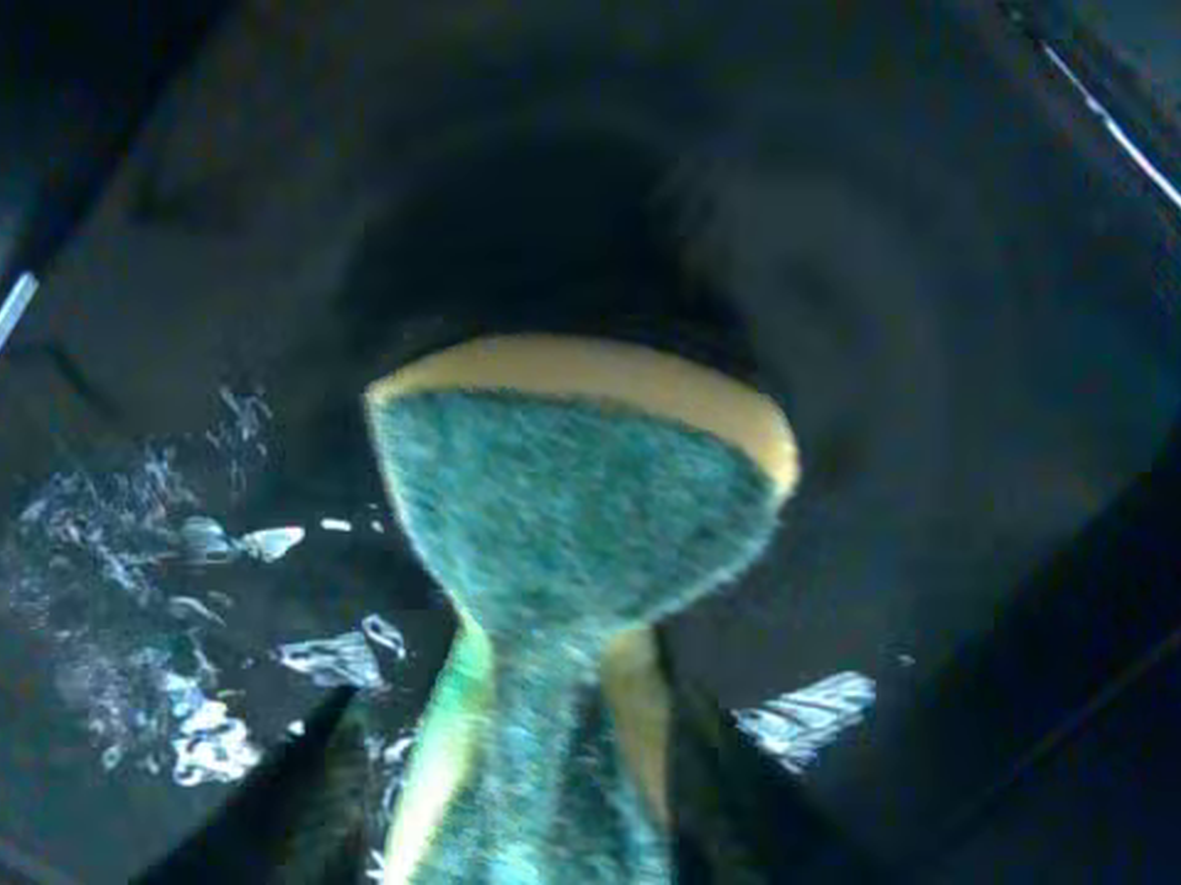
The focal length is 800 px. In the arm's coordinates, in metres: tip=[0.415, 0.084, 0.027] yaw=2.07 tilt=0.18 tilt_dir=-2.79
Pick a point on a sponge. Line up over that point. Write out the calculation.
Sponge: at (572, 515)
Going straight down, the gripper lands at: (515, 717)
Error right in the image ≈ 0.007 m
Error up in the image ≈ 0.027 m
Image right, in the arm's axes = (cos(yaw), sin(yaw)) = (cos(2.07), sin(2.07)) = (-0.479, 0.878)
Image up, in the arm's axes = (-sin(yaw), cos(yaw)) = (-0.878, -0.479)
Move = error right × image right + error up × image up = 0.007 × (-0.479, 0.878) + 0.027 × (-0.878, -0.479) = (-0.027, -0.007) m
Target = tip + move = (0.415, 0.084) + (-0.027, -0.007) = (0.388, 0.077) m
Length of the move = √((-0.027)² + (-0.007)²) = 0.028 m
Lined up to begin with (within 0.02 m)? 0.028 ≥ 0.02, so no
